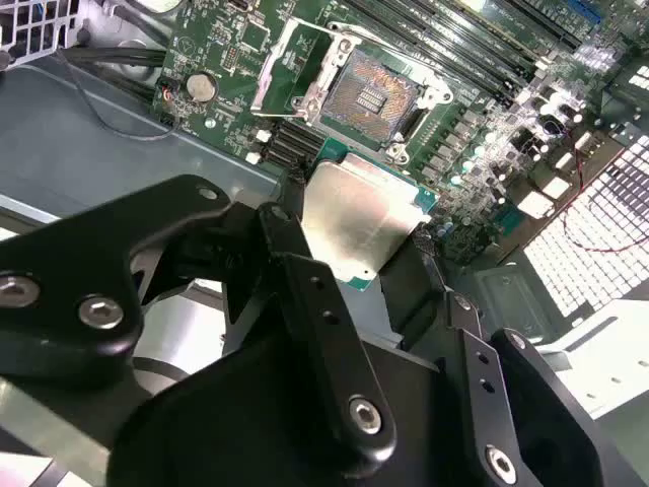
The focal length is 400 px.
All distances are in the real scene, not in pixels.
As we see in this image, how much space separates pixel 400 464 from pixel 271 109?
276 mm

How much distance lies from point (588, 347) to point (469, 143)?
16.5 cm

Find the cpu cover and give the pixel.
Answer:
(270, 81)

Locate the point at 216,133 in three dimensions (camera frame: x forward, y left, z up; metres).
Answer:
(0.315, 0.084, 0.085)

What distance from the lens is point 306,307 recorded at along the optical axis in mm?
80

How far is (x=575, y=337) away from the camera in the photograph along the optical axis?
24.0cm

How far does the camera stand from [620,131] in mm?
275

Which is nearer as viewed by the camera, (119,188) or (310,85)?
(119,188)

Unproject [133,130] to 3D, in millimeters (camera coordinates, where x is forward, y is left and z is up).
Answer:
(288, 137, 80)

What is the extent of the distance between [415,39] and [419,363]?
0.800 feet

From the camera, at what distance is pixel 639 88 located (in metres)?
0.262

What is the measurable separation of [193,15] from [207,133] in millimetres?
82

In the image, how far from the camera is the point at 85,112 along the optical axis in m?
0.275

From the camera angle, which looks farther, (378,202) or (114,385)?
(378,202)

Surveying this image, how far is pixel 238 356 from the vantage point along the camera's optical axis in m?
0.073

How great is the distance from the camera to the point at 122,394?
62mm

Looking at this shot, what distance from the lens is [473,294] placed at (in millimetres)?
314

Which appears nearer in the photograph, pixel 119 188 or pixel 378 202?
pixel 378 202
